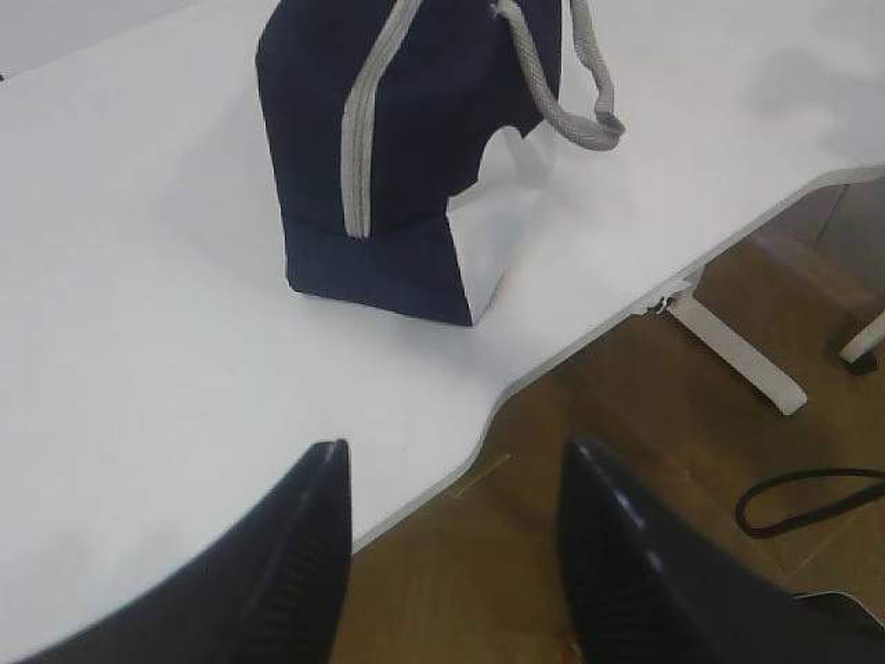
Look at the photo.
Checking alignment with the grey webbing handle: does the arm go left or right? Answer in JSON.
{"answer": "right"}

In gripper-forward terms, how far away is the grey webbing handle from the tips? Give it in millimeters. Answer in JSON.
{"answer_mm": 309}

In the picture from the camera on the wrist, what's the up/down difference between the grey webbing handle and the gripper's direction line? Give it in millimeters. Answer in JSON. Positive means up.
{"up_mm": 24}

